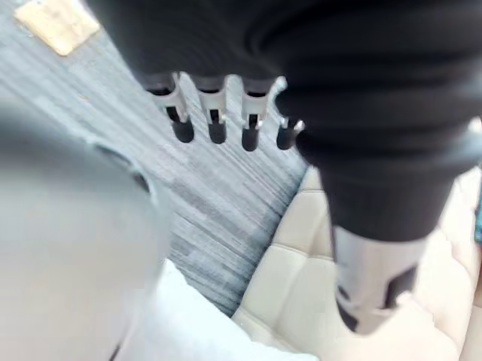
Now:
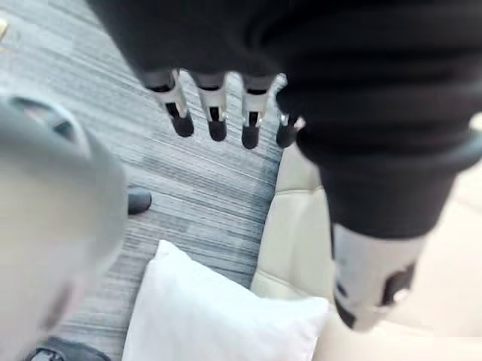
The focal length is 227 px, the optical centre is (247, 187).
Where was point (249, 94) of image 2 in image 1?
on the gripper
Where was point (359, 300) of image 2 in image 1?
on the gripper
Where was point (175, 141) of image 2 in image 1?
[204, 172]
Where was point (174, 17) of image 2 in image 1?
on the gripper
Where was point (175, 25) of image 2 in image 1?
on the gripper
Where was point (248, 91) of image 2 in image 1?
on the gripper
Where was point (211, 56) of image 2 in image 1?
on the gripper
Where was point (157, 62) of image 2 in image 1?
on the gripper
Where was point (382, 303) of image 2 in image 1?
on the gripper
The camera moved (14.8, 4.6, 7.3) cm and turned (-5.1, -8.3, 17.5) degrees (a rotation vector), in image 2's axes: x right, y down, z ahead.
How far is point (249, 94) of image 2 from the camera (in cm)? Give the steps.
In image 1: it moves with the camera, so can't triangulate
Depth by eye: about 12.8 cm
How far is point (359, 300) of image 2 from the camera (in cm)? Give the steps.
In image 1: it moves with the camera, so can't triangulate
Depth by eye: about 8.0 cm
